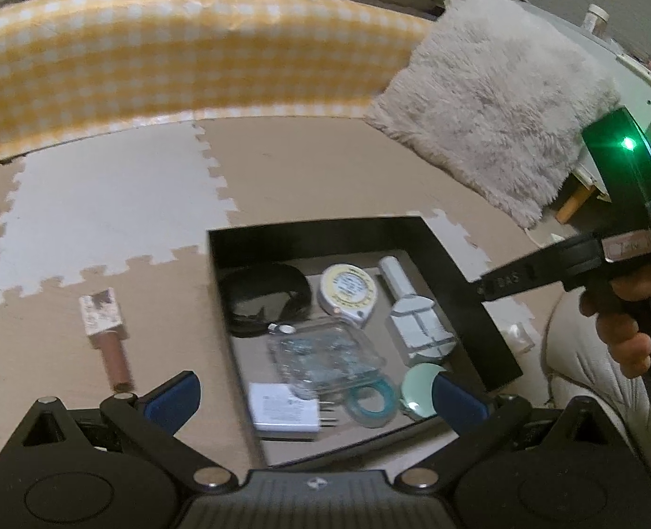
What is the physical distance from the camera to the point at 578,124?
1.394 feet

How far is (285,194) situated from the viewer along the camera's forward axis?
41.5 centimetres

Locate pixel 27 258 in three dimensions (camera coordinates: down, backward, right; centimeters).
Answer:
(-1.4, -26.4, -30.5)

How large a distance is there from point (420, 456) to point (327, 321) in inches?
5.27

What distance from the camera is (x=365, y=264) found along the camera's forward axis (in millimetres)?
346

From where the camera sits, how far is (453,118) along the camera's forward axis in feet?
1.67

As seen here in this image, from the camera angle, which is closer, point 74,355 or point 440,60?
point 74,355

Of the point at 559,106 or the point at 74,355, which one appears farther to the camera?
the point at 559,106

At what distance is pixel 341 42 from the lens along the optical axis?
48.3cm

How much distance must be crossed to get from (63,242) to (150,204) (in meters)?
0.11

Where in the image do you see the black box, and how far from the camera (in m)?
(450, 282), 0.293 m

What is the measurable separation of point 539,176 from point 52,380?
681 millimetres

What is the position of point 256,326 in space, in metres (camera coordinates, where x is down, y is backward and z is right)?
(0.047, -0.263, -0.053)

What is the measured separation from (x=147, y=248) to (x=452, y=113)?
483mm

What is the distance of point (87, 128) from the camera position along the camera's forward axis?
1.377 feet

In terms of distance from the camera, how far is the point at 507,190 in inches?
20.19

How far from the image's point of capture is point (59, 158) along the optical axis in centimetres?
37.9

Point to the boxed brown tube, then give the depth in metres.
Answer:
[106,330], 0.224 metres

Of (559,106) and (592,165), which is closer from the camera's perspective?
(559,106)
